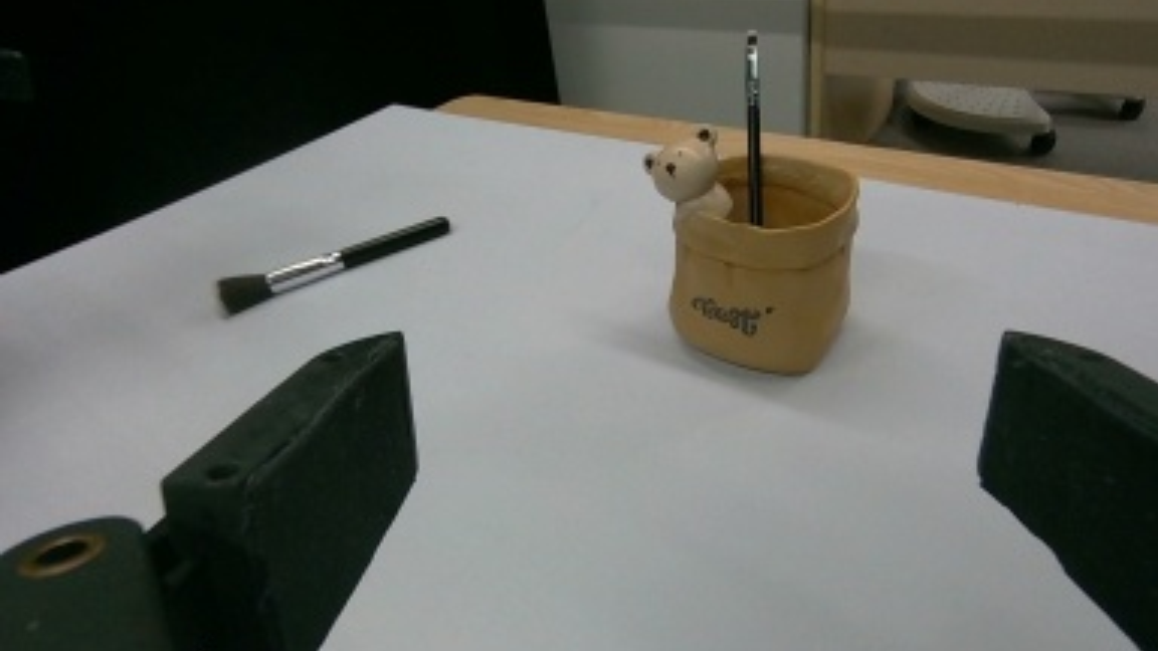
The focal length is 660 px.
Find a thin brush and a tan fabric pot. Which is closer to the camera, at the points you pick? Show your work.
Thin brush: pixel (245, 290), depth ≈ 39.9 cm
Tan fabric pot: pixel (761, 287), depth ≈ 26.7 cm
Compare the depths: 26.7 < 39.9
Closer to the camera: tan fabric pot
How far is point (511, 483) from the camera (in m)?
0.265
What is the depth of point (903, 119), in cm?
199.0
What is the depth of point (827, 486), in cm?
24.4
